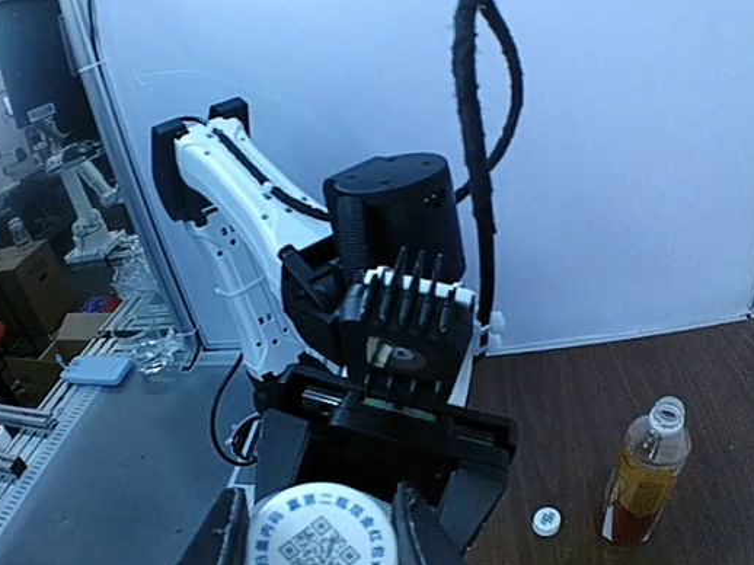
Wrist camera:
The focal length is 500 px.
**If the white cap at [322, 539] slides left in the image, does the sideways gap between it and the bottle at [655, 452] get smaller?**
no

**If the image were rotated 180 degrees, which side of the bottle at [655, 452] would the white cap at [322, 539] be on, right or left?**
right

